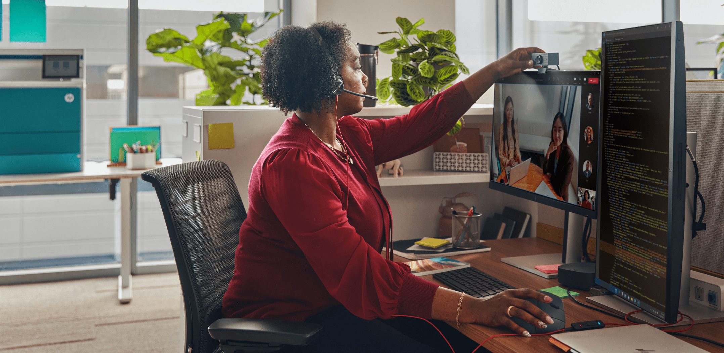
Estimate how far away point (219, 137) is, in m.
1.75
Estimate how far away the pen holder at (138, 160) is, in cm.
294.1
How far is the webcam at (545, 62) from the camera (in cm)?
140.8
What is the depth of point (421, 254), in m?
1.66
